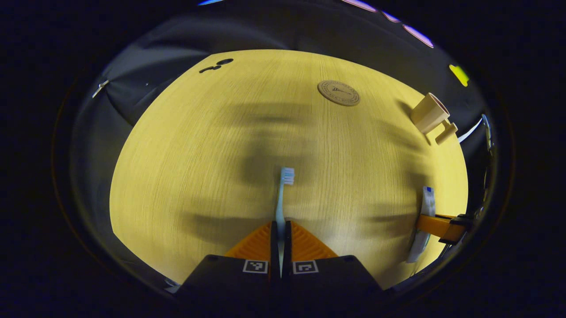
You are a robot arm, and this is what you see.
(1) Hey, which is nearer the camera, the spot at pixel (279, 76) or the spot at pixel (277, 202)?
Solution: The spot at pixel (277, 202)
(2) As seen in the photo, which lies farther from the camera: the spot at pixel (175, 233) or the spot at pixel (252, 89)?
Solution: The spot at pixel (252, 89)
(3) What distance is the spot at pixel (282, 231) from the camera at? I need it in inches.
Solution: 4.9 in
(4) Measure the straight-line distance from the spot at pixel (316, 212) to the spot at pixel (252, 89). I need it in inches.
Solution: 9.9 in
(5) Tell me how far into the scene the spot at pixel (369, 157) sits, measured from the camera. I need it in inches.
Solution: 7.3 in
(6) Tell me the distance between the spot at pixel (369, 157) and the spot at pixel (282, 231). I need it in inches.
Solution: 6.6 in
